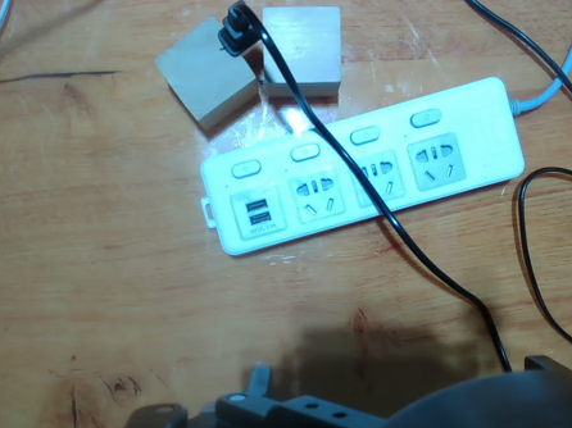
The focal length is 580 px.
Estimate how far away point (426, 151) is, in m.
0.39
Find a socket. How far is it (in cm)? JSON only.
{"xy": [435, 155], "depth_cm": 39.3}
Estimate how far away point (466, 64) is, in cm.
42.3
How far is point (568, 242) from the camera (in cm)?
42.4
